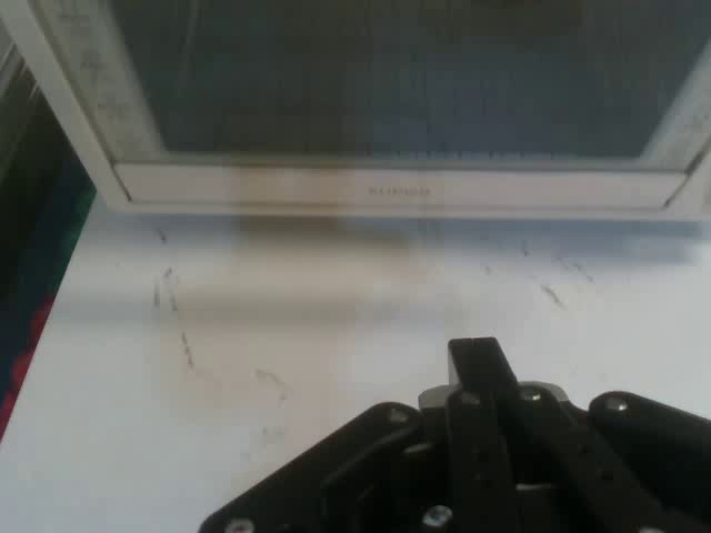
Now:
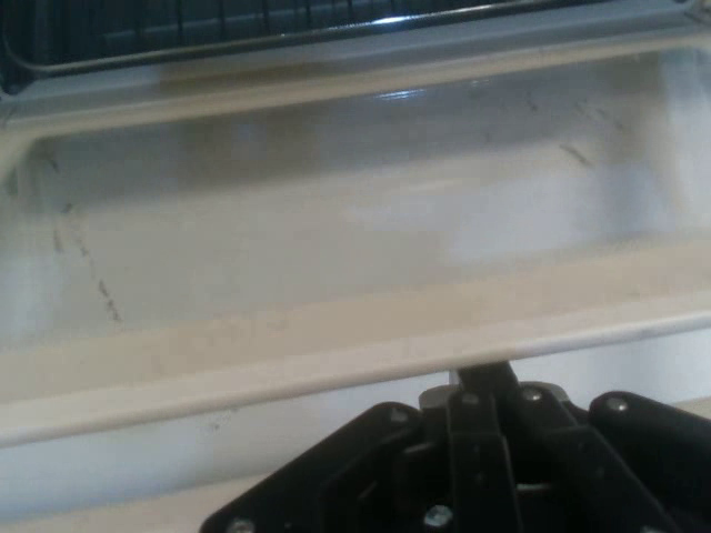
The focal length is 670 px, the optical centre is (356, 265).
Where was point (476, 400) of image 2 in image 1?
on the gripper
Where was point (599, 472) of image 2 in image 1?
on the gripper
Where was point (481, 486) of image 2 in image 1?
on the gripper
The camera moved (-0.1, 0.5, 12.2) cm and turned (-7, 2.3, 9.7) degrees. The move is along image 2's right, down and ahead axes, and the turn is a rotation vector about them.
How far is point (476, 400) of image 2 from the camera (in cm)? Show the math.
Same point in image 1: it moves with the camera, so can't triangulate
Estimated depth ≈ 13.7 cm
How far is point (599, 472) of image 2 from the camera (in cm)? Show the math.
Same point in image 1: it moves with the camera, so can't triangulate
Estimated depth ≈ 10.5 cm
